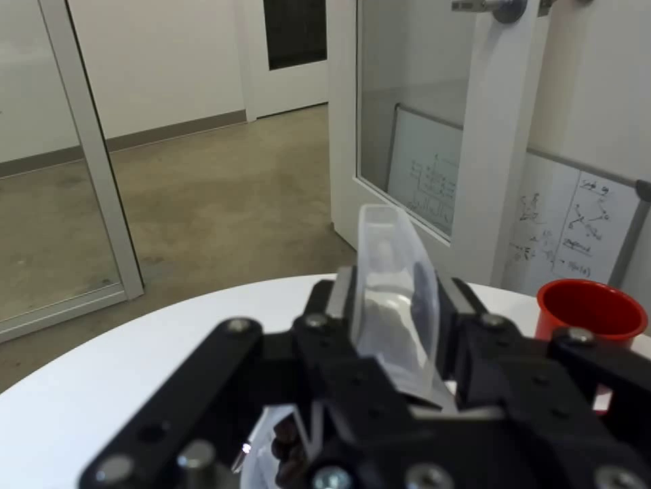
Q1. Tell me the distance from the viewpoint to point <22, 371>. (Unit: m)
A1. About 1.37 m.

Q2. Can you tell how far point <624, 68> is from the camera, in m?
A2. About 0.99 m.

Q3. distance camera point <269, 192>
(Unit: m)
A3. About 2.29 m.

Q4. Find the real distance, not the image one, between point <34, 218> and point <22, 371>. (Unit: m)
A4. About 0.44 m.

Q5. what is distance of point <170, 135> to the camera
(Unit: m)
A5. About 3.01 m.

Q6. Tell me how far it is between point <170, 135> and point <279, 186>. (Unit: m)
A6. About 1.07 m.

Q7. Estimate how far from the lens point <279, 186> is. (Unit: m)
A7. About 2.34 m.

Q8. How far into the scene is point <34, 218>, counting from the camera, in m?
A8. About 1.36 m.

